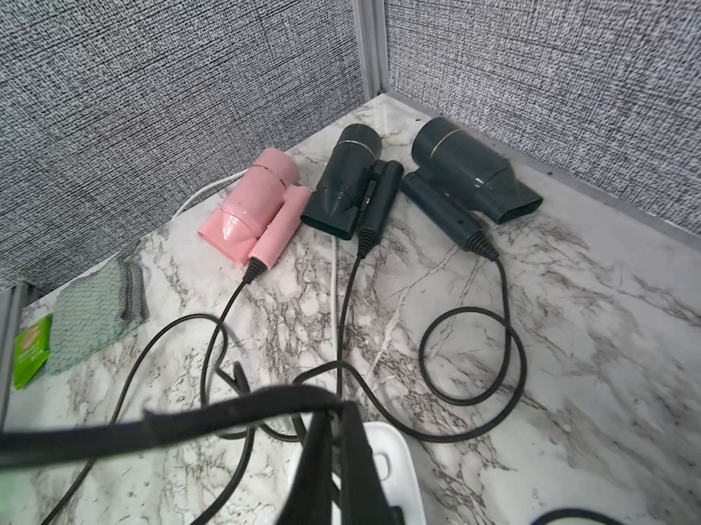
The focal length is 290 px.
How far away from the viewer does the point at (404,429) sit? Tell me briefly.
10.2 inches.

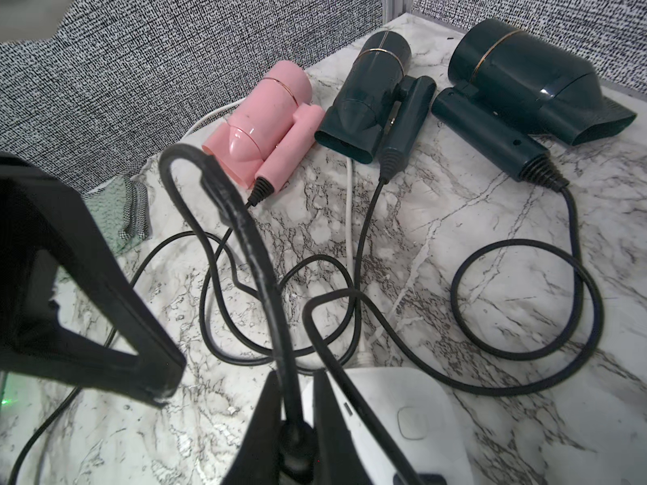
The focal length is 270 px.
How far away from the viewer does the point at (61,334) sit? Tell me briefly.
3.6 inches.

